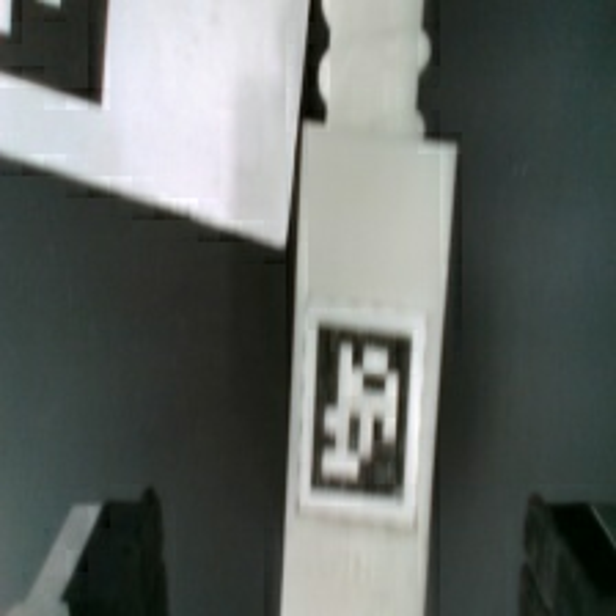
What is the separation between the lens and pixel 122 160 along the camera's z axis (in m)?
0.111

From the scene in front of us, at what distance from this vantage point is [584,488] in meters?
0.124

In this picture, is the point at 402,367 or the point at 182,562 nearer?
the point at 402,367

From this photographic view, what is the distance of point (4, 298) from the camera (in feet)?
0.374

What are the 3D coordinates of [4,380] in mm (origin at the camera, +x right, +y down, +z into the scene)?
(-82, 12, 116)

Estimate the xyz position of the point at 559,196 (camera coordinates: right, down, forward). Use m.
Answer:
(0.066, -0.016, 0.116)

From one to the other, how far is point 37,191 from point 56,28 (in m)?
0.024

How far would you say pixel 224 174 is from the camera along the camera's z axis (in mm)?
112

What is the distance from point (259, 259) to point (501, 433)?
7.2 centimetres

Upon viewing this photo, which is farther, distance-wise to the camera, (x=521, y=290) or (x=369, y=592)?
(x=521, y=290)

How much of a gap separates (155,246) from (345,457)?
60 mm

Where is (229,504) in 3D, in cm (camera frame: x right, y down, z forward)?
(-2.3, 3.2, 12.1)

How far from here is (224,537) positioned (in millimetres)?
122

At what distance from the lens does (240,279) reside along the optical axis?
11.5 centimetres

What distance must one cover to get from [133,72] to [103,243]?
26 millimetres

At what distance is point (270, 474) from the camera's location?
12.0 centimetres

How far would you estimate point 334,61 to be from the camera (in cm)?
9.0

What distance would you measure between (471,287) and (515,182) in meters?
0.019

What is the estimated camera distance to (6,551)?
0.120m

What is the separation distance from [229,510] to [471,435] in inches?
2.69

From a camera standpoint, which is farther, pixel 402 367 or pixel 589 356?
pixel 589 356
